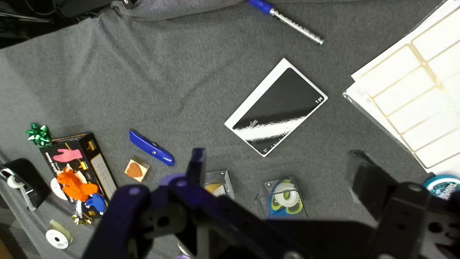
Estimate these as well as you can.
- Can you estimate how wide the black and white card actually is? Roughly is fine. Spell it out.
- Twelve centimetres
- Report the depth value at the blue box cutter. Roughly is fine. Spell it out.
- Sixty-eight centimetres
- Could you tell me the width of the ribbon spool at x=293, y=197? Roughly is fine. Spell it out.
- Five centimetres
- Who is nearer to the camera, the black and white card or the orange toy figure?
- The black and white card
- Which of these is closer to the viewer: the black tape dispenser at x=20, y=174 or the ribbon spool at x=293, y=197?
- The ribbon spool
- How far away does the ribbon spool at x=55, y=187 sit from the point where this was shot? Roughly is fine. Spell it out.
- Eighty centimetres
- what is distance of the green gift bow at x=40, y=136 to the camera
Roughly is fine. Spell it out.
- Seventy-four centimetres
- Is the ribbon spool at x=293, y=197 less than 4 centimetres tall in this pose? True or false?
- False
